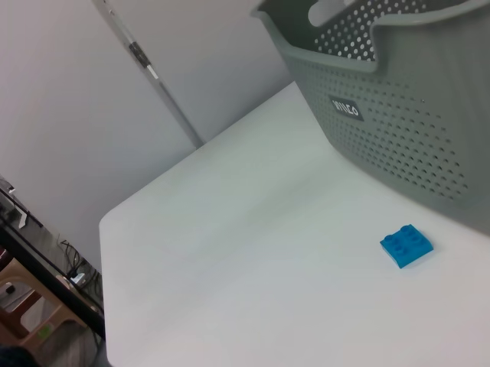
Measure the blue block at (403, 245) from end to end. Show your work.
Physical size ≈ 3.0 cm
Endpoints: (389, 254), (422, 235)
Apparent size = √((422 − 389)² + (254 − 235)²) = 38 px
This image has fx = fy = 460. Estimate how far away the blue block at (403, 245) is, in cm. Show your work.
Distance from the camera = focal length × physical size ÷ apparent size = 460 × 3.0 ÷ 38 = 36.3 cm
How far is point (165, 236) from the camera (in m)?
0.634
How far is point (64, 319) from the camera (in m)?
1.858
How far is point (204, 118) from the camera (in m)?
0.839
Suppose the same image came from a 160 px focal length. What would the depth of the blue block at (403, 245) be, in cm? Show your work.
Distance from the camera = focal length × physical size ÷ apparent size = 160 × 3.0 ÷ 38 = 12.6 cm
